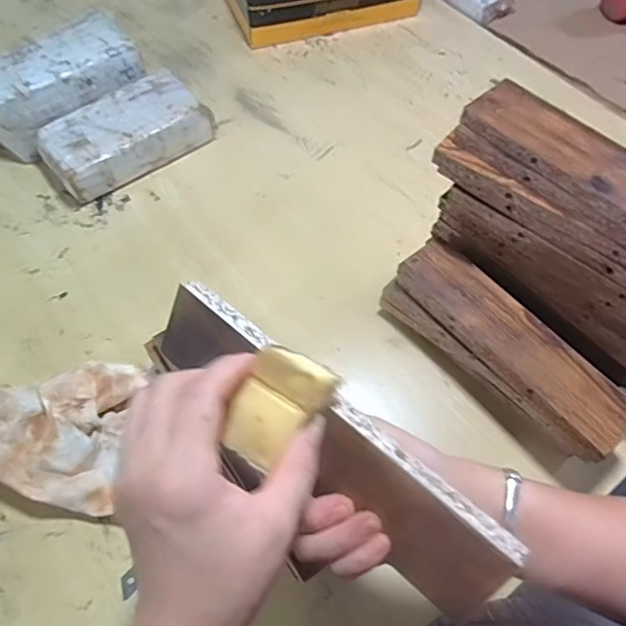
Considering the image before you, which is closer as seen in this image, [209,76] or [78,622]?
[78,622]

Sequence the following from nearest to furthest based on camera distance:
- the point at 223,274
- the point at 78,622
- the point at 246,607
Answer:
the point at 246,607, the point at 78,622, the point at 223,274

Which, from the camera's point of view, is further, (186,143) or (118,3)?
(118,3)

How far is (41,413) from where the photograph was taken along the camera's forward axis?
18.98 inches

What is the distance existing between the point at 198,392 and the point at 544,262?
1.148 feet

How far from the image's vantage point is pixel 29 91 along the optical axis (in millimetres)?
635

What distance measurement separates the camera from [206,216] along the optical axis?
0.652 m

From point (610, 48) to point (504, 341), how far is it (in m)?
0.736

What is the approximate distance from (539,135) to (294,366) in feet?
0.995

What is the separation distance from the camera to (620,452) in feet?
1.708

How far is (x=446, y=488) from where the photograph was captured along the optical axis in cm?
26.9

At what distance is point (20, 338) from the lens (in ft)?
1.864

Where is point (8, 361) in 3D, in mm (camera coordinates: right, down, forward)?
(-323, 51, 546)

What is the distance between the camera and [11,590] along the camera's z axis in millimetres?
450

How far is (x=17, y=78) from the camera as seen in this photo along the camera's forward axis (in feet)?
2.086

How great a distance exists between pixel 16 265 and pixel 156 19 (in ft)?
1.726

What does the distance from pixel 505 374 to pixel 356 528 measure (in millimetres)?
258

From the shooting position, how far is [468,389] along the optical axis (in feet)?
1.787

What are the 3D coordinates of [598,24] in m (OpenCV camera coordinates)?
(0.520, -0.525, 0.940)

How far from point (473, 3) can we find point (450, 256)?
0.628 m

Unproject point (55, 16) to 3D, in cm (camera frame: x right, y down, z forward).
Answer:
(-43.8, -50.4, 87.6)

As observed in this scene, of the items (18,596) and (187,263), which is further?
(187,263)

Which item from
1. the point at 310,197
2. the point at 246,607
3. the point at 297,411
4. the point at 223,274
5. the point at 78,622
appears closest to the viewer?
the point at 246,607
